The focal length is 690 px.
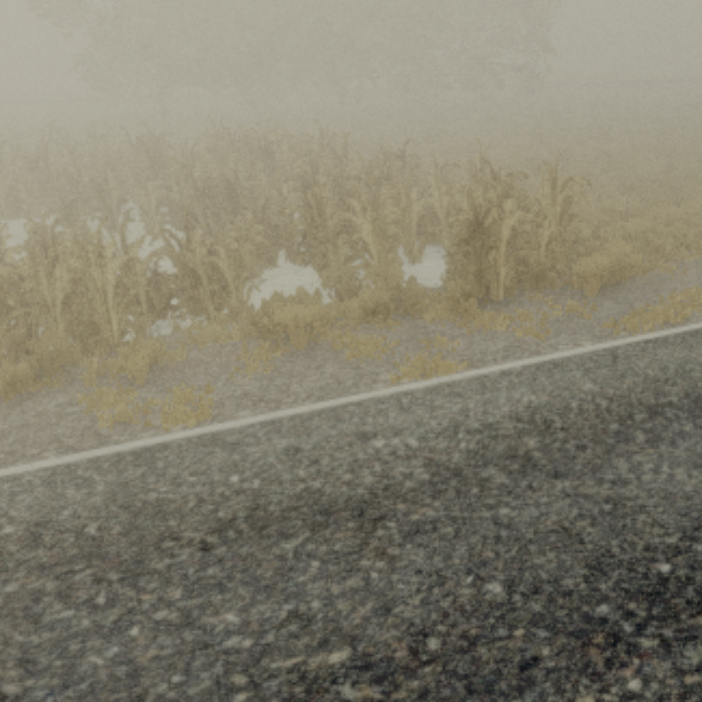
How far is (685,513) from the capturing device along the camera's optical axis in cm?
493

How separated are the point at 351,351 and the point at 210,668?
4692 millimetres

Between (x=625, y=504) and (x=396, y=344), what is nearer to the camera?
(x=625, y=504)

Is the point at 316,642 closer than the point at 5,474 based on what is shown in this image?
Yes

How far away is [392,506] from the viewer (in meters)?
5.48

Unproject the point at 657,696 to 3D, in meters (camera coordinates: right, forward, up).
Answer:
(1.64, 3.70, -1.81)

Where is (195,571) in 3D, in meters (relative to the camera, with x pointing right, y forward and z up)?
(-0.97, 5.13, -1.42)

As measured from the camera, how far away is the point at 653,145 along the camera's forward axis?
21.3m

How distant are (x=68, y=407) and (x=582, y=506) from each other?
18.3 ft

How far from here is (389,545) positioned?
16.7 feet

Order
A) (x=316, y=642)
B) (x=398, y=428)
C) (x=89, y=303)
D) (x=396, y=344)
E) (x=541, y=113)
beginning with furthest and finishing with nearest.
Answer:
(x=541, y=113) > (x=89, y=303) > (x=396, y=344) > (x=398, y=428) > (x=316, y=642)

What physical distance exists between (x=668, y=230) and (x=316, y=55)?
87.6ft

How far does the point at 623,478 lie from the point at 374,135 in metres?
22.9

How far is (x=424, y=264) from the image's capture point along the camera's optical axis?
12.9 m

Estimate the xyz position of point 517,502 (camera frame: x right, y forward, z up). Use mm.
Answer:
(1289, 5313, -1126)

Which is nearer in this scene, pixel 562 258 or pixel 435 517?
pixel 435 517

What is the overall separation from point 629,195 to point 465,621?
42.1 feet

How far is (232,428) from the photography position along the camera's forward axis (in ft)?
23.1

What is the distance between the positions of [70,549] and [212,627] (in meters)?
1.48

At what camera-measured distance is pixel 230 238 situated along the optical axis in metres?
11.2

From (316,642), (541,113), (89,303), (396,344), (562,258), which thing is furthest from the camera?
(541,113)

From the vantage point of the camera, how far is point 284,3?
32.9 metres

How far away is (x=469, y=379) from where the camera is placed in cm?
745
